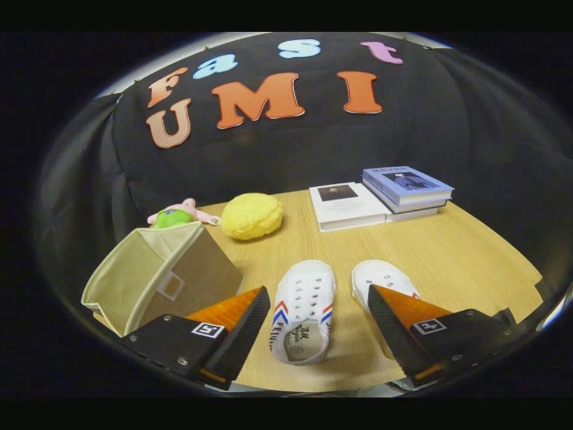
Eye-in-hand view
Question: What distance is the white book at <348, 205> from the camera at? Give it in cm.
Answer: 48.8 centimetres

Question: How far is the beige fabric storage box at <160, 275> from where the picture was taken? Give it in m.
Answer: 0.162 metres

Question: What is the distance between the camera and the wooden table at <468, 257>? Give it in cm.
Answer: 24.9 centimetres

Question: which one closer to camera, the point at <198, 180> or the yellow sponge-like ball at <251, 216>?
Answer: the yellow sponge-like ball at <251, 216>

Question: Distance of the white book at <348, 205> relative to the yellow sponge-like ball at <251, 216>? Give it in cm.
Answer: 24.7 centimetres

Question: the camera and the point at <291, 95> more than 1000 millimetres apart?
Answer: nope

